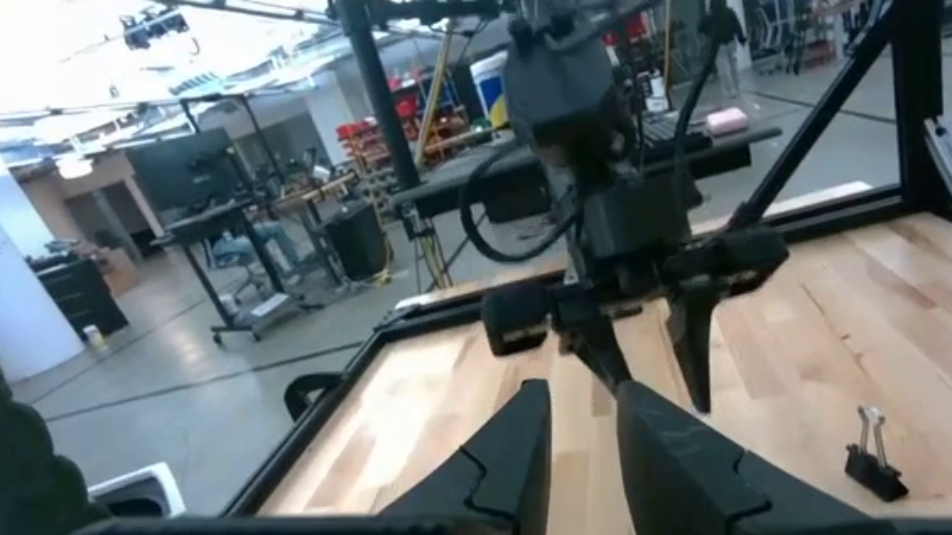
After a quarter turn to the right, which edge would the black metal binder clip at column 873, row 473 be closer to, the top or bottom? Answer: Bottom
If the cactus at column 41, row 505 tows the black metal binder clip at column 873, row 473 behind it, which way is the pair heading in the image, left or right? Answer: Left
